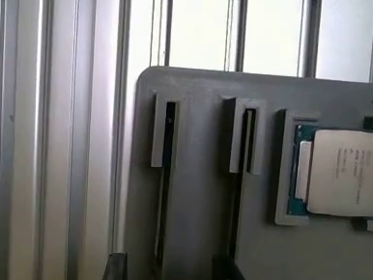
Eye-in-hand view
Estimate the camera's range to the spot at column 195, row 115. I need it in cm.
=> approximately 19.9 cm
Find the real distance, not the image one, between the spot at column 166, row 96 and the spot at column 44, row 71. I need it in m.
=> approximately 0.072 m
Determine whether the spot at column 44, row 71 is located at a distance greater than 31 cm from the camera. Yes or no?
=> no
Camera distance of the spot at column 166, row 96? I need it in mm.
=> approximately 175 mm
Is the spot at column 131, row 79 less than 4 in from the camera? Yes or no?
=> no
